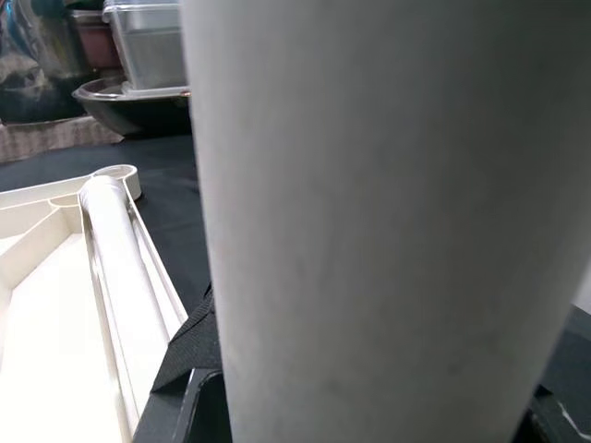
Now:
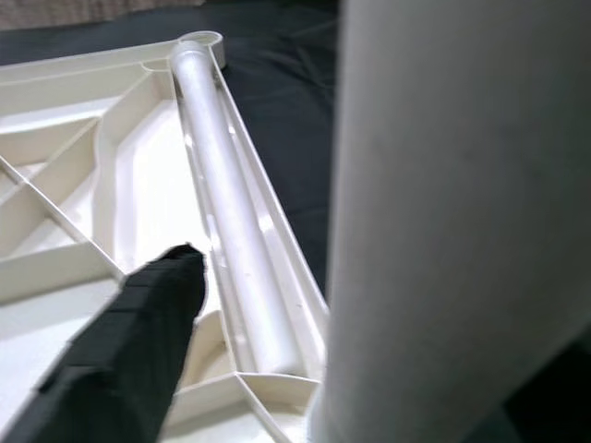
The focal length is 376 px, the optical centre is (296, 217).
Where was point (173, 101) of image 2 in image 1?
[82, 234]
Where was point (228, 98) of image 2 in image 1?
[141, 226]
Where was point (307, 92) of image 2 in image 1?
hidden
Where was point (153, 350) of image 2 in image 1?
out of view
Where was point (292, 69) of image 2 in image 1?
hidden
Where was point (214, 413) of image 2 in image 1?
out of view
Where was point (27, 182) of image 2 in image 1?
out of view
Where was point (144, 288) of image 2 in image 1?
on the gripper
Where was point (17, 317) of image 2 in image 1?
out of view
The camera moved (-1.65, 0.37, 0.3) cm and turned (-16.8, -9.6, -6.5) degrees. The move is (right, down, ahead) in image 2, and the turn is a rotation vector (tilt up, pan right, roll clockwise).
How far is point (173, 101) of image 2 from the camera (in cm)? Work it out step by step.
In image 1: (82, 234)
Lens distortion: small
Without the rotation = (82, 234) rotated by (16.8, 9.6, 6.5) degrees = (158, 104)
Shift in x = 158 - 173 = -15 px
Pixels from centre = 158 - 296 = -138 px
Depth = (focal length * move right - pixels from centre * move ahead) / shift = (376 * (-1.65) - (-138) * 0.3) / (-15) = (-620.4 - (-41.4)) / (-15) = -579 / (-15) = 38.6 cm
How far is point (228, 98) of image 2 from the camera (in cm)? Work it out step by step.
In image 1: (141, 226)
Lens distortion: small
Without the rotation = (141, 226) rotated by (16.8, 9.6, 6.5) degrees = (212, 102)
Shift in x = 212 - 228 = -16 px
Pixels from centre = 212 - 296 = -84 px
Depth = (focal length * move right - pixels from centre * move ahead) / shift = (376 * (-1.65) - (-84) * 0.3) / (-16) = (-620.4 - (-25.2)) / (-16) = -595.2 / (-16) = 37.2 cm
